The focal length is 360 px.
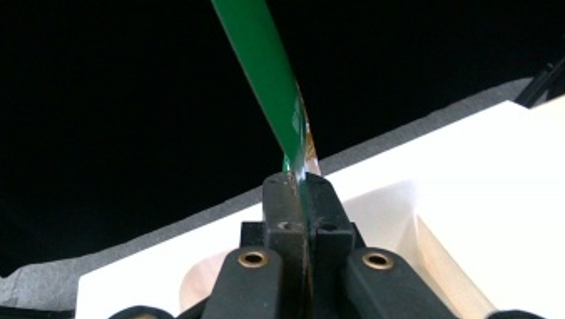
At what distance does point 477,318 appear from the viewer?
0.230 metres

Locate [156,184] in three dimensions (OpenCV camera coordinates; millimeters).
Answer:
(-361, 72, 1010)

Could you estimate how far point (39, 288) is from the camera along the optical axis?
1.263 meters

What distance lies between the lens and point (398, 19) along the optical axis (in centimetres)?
97.9

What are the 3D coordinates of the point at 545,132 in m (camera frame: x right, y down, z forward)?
(0.257, -0.026, 0.375)

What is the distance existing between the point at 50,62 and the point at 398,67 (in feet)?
2.908

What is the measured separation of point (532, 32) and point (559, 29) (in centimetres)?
8.0

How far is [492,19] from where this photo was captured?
104.0 centimetres

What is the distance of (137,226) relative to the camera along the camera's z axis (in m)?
1.095

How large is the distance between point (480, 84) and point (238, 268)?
1280 mm

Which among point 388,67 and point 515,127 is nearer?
point 515,127

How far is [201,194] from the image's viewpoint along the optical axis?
1.070 metres

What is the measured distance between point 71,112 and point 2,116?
0.156 m

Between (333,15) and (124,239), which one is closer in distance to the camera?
(333,15)

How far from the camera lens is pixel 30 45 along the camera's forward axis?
73.8 centimetres

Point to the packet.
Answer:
(258,52)

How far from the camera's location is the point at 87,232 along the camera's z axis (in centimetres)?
106.8
